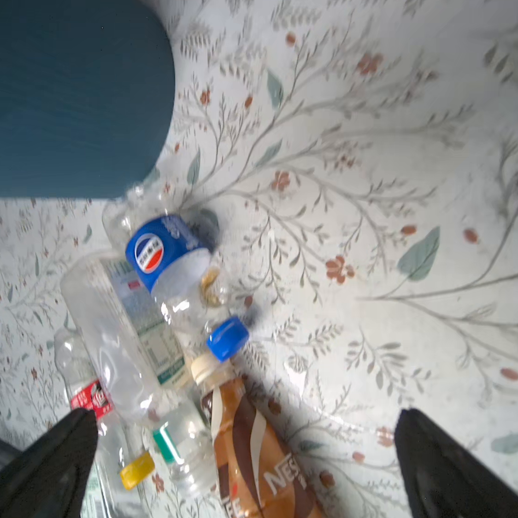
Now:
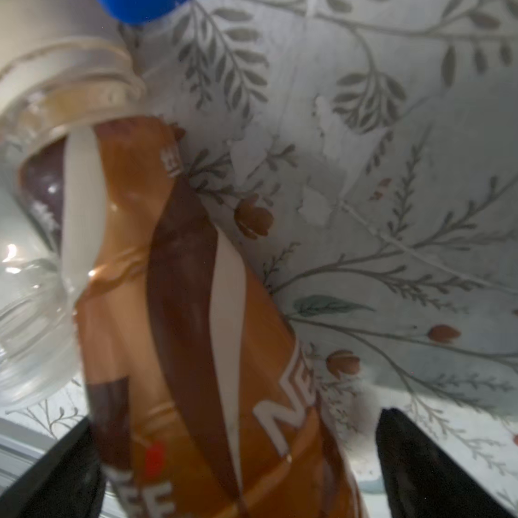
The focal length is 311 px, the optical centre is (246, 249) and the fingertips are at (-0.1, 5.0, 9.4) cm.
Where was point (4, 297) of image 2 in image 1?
[190, 447]
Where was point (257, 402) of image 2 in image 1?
[265, 472]
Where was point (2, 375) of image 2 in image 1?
[188, 479]
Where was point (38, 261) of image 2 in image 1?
[200, 432]
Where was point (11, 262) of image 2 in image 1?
[192, 432]
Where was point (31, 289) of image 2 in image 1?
[198, 445]
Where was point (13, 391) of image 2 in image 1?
[191, 487]
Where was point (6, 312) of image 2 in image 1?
[190, 453]
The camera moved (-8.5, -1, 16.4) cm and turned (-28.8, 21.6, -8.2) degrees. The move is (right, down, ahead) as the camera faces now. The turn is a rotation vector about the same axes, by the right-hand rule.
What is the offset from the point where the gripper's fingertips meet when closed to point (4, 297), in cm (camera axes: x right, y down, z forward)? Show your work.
In image 1: (190, 447)
Lens distortion: small
Corrected for the turn = (190, 447) rotated by (28.8, -21.6, 8.2) degrees = (55, 264)
Disparity in x = 55 - 4 = 51 px
Pixels from centre = 55 - 246 = -191 px
Depth = (focal length * move right - pixels from centre * move ahead) / disparity = (311 * (-8.5) - (-191) * 16.4) / 51 = (-2643.5 - (-3132.4)) / 51 = 488.9 / 51 = 9.6 cm
Right of the camera = (x - centre x) * depth / focal length = (4 - 246) * 9.6 / 311 = -7.5 cm
Down from the camera = (y - centre y) * depth / focal length = (297 - 249) * 9.6 / 311 = 1.5 cm
Offset = (right, down, depth) - fingertips = (-7.5, 1.5, 9.6) - (-0.1, 5.0, 9.4) = (-7.4, -3.5, 0.2) cm
If I closed now, would that point be between the fingertips? no
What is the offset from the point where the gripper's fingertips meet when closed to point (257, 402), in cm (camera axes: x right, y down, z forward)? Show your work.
In image 1: (265, 472)
Lens distortion: small
Corrected for the turn = (265, 472) rotated by (28.8, -21.6, 8.2) degrees = (132, 284)
Disparity in x = 132 - 257 = -125 px
Pixels from centre = 132 - 246 = -114 px
Depth = (focal length * move right - pixels from centre * move ahead) / disparity = (311 * (-8.5) - (-114) * 16.4) / (-125) = (-2643.5 - (-1869.6)) / (-125) = -773.9 / (-125) = 6.2 cm
Right of the camera ≈ 0.2 cm
Down from the camera ≈ 2.8 cm
Offset = (right, down, depth) - fingertips = (0.2, 2.8, 6.2) - (-0.1, 5.0, 9.4) = (0.3, -2.2, -3.2) cm
If I closed now, would that point be between the fingertips? no
